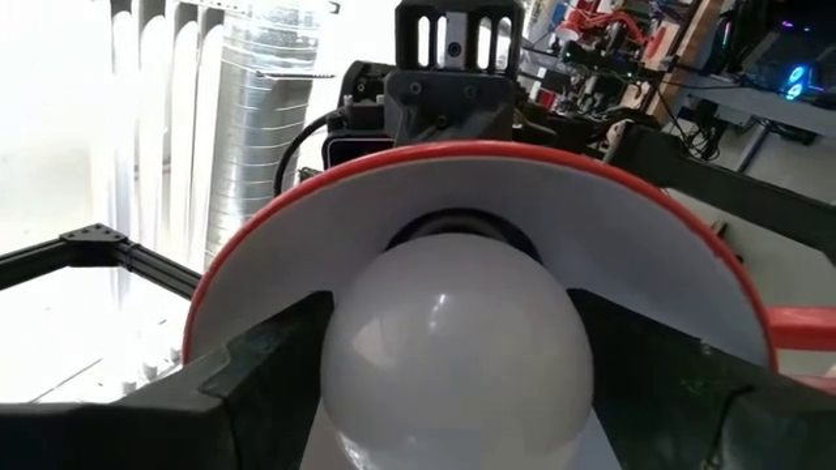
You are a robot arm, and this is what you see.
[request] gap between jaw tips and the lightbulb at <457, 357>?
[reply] It's 3.9 cm.
